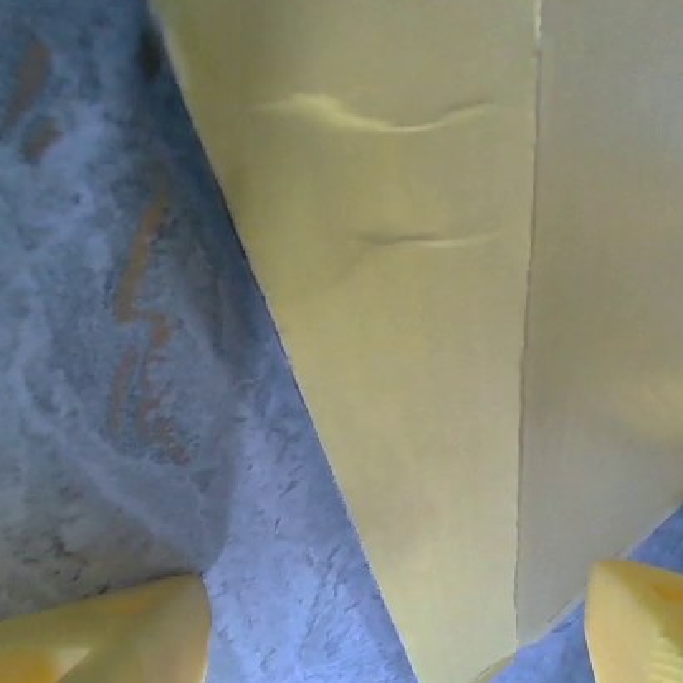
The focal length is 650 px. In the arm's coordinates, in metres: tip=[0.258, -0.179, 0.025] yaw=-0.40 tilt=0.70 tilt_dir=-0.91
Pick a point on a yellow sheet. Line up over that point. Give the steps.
Yellow sheet: at (505, 283)
Going straight down, the gripper lands at: (330, 518)
Gap right in the picture: about 0.031 m
Gap up in the picture: about 0.033 m
Picture right, in the arm's axes = (cos(yaw), sin(yaw)) = (cos(-0.40), sin(-0.40)) = (0.921, -0.389)
Picture up, in the arm's axes = (-sin(yaw), cos(yaw)) = (0.389, 0.921)
Move = gap right * picture right + gap up * picture up = 0.031 * (0.921, -0.389) + 0.033 * (0.389, 0.921) = (0.041, 0.018) m
Goal = tip + move = (0.258, -0.179) + (0.041, 0.018) = (0.299, -0.161) m
Length of the move = sqrt(0.041^2 + 0.018^2) = 0.045 m
Lined up to begin with (within 0.02 m)? 0.045 >= 0.02, so no
